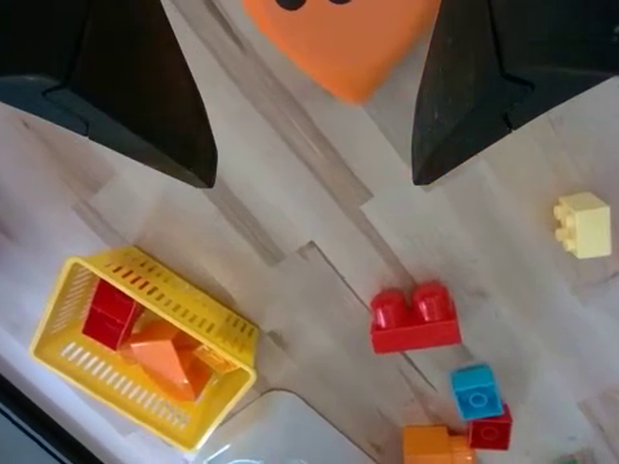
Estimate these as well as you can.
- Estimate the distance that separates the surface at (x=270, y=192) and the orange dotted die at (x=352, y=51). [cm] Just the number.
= 14.1
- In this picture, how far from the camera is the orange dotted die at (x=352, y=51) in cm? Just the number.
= 18.6
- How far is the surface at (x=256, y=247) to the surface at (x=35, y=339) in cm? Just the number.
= 17.7
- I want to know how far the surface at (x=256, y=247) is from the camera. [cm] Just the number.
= 32.8
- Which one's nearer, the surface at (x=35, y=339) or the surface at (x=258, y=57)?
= surface at (x=258, y=57)
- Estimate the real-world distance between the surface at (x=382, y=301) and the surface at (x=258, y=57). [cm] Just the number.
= 18.5
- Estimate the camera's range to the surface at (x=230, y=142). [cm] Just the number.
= 30.0
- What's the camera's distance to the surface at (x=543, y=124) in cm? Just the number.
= 25.1
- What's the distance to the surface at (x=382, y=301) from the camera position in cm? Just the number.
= 30.1
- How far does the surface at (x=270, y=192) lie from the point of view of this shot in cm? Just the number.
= 30.9
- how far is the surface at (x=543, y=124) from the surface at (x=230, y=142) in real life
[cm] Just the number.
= 20.7
